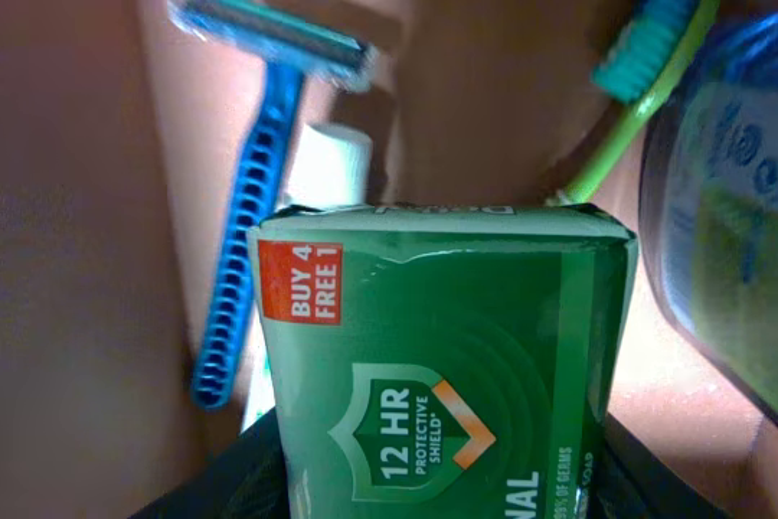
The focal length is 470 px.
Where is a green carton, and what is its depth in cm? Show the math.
Pixel: (444, 317)
Endpoints: (271, 363), (613, 363)
Span in the image = 613 - 271 = 342 px
True span ~ 4.8 cm
Distance from the camera = focal length * true span / span in the image = 470 * 4.8 / 342 = 6.6 cm
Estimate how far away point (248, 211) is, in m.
0.120
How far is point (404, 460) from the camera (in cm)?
6.5
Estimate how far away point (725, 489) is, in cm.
16.0
